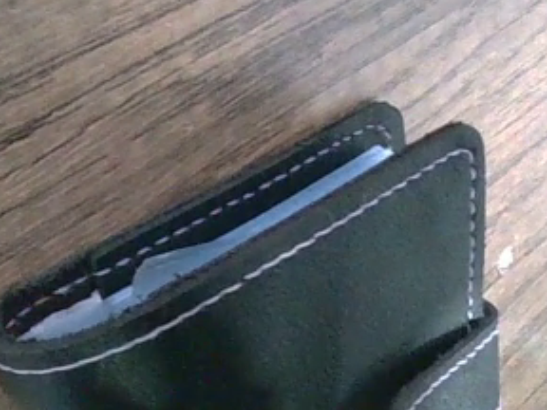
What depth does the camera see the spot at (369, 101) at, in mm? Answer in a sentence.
Measured from the camera, the spot at (369, 101) is 124 millimeters away.
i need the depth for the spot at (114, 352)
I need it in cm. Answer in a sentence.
The spot at (114, 352) appears at a camera distance of 8.1 centimeters.
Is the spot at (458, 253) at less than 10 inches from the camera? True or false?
True.
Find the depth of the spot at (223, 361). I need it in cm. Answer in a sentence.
The spot at (223, 361) is at a depth of 8.9 centimeters.
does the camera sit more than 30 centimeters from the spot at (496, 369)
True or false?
False.
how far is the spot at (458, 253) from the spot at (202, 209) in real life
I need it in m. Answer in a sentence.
The spot at (202, 209) and the spot at (458, 253) sit about 0.041 meters from each other.
